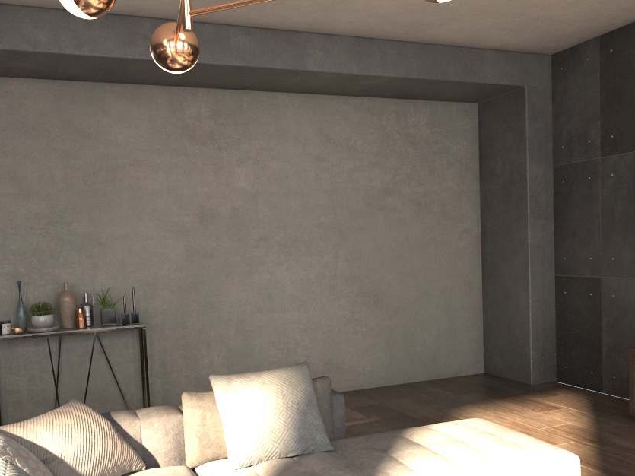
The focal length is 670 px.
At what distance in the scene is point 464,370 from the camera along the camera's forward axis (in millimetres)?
6746

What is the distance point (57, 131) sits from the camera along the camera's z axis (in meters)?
5.40

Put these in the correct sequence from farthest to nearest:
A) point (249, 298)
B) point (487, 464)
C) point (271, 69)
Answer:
point (249, 298)
point (271, 69)
point (487, 464)

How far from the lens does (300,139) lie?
6.15m

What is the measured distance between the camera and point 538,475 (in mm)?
3026

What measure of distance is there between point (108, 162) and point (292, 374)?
2963 millimetres

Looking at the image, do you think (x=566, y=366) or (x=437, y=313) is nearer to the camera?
(x=566, y=366)

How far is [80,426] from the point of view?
2.94m

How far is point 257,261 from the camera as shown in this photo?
5.97 metres

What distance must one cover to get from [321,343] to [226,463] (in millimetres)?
3048

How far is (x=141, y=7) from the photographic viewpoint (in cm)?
476

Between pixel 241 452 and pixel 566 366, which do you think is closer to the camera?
pixel 241 452

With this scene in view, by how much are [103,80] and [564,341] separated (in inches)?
182

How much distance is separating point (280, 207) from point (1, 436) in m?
3.74

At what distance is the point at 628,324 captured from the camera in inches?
215

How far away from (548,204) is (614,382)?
1.72 meters

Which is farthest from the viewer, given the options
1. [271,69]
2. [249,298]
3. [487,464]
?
[249,298]

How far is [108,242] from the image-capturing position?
5.52m

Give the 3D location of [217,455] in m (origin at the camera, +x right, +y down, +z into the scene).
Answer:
(-0.50, 1.07, 3.27)

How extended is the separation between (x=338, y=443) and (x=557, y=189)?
12.7 feet

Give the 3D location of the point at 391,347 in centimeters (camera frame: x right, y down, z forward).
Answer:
(72, 107, 644)

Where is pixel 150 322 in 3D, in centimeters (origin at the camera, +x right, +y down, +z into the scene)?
(-139, 70, 562)

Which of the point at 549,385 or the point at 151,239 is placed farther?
the point at 549,385
